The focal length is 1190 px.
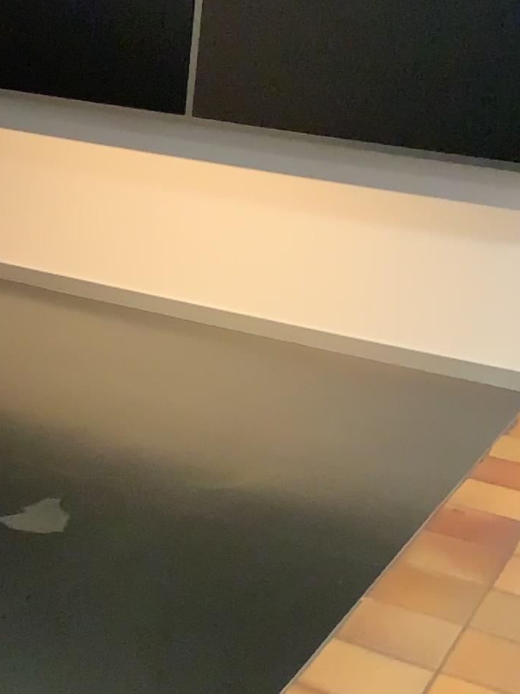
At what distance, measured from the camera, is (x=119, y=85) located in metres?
5.04

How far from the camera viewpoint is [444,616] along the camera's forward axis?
113 inches

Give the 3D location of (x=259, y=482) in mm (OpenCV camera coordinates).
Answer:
(-1, 410, 3561)

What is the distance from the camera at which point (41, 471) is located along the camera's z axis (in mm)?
3443

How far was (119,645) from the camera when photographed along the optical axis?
254 cm

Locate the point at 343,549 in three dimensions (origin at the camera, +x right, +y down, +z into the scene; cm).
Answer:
(22, 54, 317)

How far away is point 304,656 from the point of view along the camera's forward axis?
2591 mm

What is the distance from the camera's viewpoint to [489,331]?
15.8 ft

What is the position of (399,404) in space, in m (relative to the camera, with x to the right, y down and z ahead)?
(0.52, 0.22, 4.44)

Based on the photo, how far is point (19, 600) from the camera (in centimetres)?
268

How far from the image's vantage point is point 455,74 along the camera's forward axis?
174 inches

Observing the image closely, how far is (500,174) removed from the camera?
4.49 metres

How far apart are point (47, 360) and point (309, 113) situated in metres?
1.39
